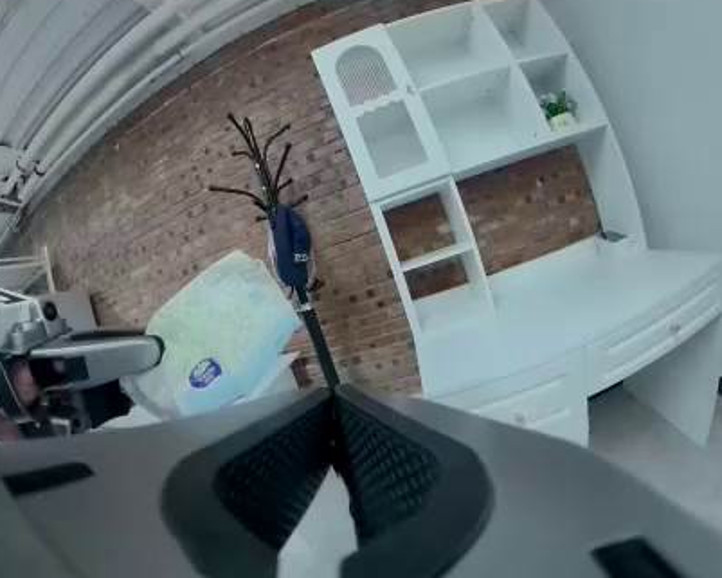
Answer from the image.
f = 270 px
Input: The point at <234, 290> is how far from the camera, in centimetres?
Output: 21.3 centimetres
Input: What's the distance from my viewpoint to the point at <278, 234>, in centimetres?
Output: 89.3 centimetres
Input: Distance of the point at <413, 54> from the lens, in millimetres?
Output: 1011 millimetres
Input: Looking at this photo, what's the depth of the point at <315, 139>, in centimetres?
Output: 122.2 centimetres
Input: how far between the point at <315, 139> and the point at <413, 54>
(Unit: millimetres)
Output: 635 millimetres
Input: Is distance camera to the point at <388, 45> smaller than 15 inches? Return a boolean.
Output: False
